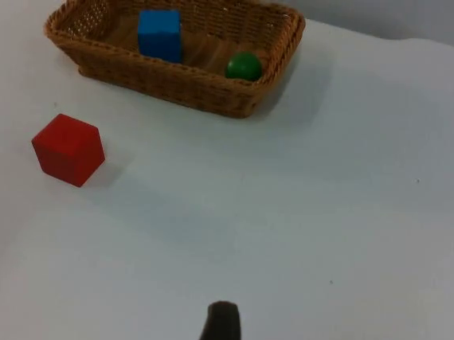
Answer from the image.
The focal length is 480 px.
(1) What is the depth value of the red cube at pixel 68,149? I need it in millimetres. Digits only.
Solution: 483
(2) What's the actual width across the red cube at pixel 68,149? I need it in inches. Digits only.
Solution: 2.6
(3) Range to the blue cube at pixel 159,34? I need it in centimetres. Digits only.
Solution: 59.1
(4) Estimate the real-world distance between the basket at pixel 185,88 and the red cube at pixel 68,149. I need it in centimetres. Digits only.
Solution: 16.5
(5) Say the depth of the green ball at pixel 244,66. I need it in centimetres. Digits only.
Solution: 57.1
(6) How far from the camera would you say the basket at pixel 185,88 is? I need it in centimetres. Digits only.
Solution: 57.2
